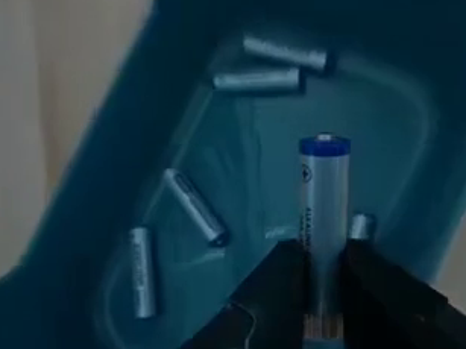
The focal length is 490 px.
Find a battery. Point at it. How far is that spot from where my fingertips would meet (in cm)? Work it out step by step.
Where the fingertips would meet: pixel (319, 260), depth: about 10.9 cm
Battery: pixel (322, 211), depth: about 9.8 cm
Forward = object depth - fingertip depth = 9.8 - 10.9 = -1.1 cm
Right of the fingertips: about 0.0 cm
Down from the fingertips: about -1.1 cm
Straight-line distance = sqrt(forward^2 + right^2 + down^2) = sqrt((-1.1)^2 + 0.0^2 + (-1.1)^2) = 1.6 cm
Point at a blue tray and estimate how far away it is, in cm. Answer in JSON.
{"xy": [108, 211], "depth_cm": 23.2}
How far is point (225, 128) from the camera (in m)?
0.24
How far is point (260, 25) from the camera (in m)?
0.24
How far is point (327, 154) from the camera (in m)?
0.10
